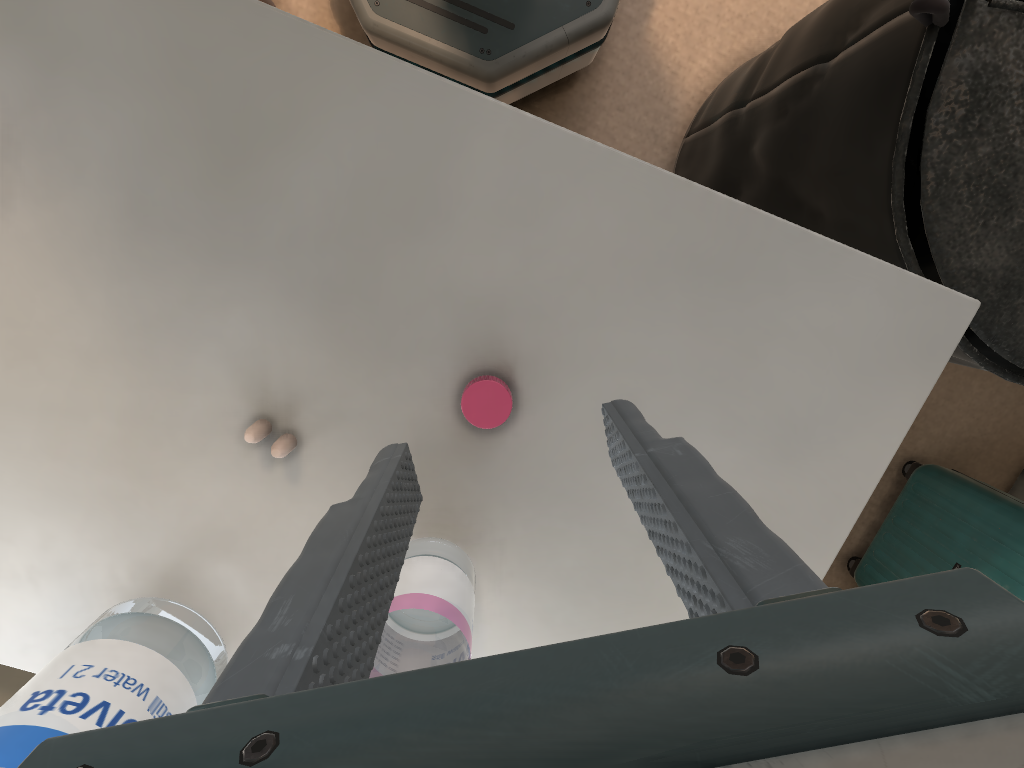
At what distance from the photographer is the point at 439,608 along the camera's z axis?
12.26 inches

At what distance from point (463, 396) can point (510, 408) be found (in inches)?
1.21

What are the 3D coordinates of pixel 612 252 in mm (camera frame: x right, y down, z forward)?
(62, -82, 341)

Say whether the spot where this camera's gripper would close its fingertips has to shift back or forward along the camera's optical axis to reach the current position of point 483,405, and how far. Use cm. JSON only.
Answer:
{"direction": "forward", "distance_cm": 14.3}

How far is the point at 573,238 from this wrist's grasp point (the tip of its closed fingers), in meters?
0.179

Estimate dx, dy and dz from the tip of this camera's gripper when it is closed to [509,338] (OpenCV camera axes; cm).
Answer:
(-0.1, -5.5, 14.6)

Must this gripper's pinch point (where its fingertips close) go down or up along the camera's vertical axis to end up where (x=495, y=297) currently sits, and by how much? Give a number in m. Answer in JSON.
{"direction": "up", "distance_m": 0.080}

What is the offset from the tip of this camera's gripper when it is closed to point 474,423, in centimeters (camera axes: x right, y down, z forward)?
(-2.3, 0.0, 14.6)

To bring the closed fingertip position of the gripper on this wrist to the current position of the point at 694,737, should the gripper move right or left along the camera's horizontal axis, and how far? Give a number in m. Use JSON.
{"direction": "right", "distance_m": 0.020}

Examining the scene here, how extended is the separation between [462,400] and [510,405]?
0.031 meters

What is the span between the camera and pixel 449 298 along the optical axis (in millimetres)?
345

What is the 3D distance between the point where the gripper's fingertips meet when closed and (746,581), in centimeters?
12.1

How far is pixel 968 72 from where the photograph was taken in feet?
1.609

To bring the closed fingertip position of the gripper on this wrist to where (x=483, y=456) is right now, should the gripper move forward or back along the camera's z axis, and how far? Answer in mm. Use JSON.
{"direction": "forward", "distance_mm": 165}

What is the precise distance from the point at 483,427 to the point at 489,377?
0.106 feet

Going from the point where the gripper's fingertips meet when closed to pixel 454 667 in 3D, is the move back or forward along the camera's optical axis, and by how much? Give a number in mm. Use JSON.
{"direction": "back", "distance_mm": 134}

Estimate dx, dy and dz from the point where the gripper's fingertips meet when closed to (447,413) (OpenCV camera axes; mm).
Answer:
(-42, -6, 157)

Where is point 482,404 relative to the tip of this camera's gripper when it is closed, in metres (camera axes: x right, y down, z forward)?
(-0.018, -0.012, 0.143)

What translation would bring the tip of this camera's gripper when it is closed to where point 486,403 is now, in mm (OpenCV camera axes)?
(-16, -13, 143)

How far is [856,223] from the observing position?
620 mm
